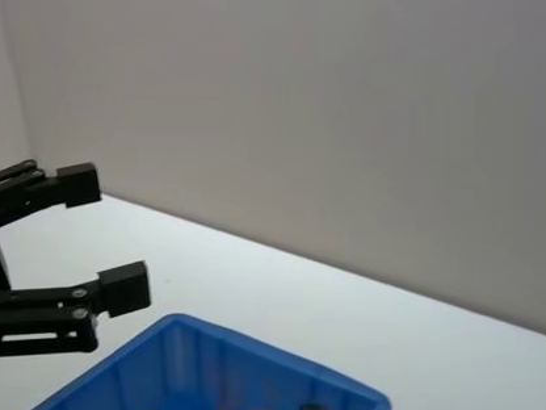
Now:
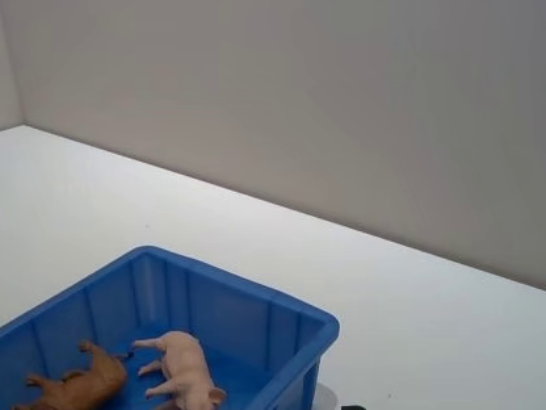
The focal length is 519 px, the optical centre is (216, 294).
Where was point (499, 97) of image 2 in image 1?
[534, 155]
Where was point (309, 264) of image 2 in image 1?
[337, 323]
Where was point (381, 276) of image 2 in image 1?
[414, 336]
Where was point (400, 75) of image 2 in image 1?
[429, 131]
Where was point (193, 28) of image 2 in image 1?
[211, 81]
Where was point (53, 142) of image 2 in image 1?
hidden
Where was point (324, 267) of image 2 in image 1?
[354, 326]
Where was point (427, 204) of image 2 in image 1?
[457, 259]
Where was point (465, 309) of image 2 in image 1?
[506, 372]
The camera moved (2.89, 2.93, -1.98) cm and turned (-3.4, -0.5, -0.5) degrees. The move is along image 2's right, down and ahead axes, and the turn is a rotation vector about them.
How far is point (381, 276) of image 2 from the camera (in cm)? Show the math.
Match in image 1: (414, 336)
Lens distortion: small
Corrected for the turn = (414, 336) rotated by (3.4, 0.5, 0.5) degrees = (418, 307)
Shift in x = 418 - 381 = 37 px
Pixels from centre = 418 - 216 = 202 px
Depth = (focal length * move right - pixels from centre * move ahead) / shift = (519 * 2.89 - 202 * (-1.98)) / 37 = (1499.91 - (-399.96)) / 37 = 1899.87 / 37 = 51.3 cm
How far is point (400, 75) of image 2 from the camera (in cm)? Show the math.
Match in image 1: (429, 131)
Lens distortion: small
Corrected for the turn = (429, 131) rotated by (3.4, 0.5, 0.5) degrees = (440, 98)
Shift in x = 440 - 400 = 40 px
Pixels from centre = 440 - 216 = 224 px
Depth = (focal length * move right - pixels from centre * move ahead) / shift = (519 * 2.89 - 224 * (-1.98)) / 40 = (1499.91 - (-443.52)) / 40 = 1943.43 / 40 = 48.6 cm
